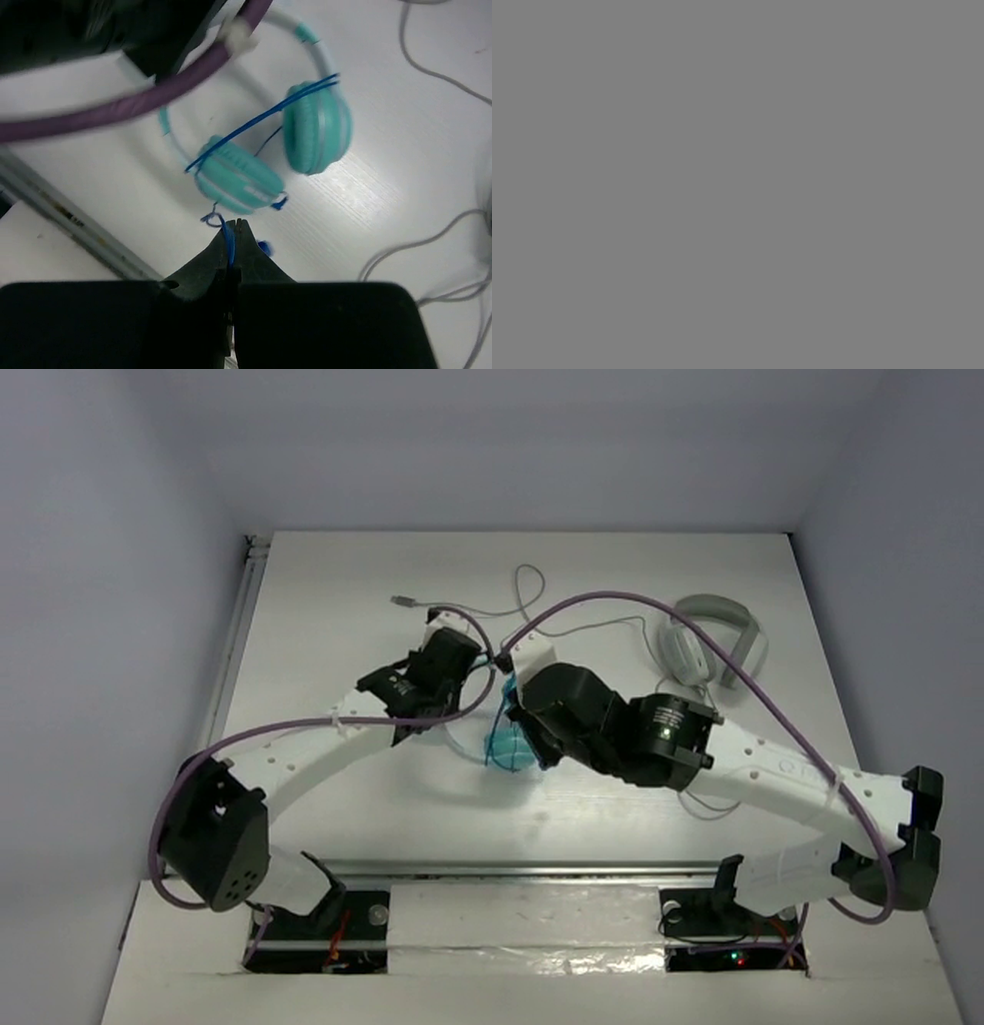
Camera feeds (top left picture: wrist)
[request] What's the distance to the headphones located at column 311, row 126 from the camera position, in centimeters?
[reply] 27.2 cm
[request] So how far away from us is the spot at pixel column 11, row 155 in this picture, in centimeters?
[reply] 36.4 cm
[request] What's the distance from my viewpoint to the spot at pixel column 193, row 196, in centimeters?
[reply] 38.0 cm
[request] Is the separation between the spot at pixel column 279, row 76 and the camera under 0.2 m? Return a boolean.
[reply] false
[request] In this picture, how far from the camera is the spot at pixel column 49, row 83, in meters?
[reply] 0.371 m
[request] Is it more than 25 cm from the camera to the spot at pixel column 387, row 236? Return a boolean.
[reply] true
